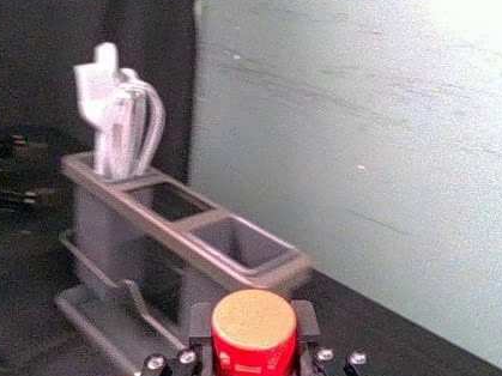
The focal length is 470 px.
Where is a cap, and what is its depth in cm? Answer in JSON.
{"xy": [254, 337], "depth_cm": 12.9}
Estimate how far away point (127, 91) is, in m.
0.390
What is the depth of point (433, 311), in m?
0.828
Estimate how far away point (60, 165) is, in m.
0.784
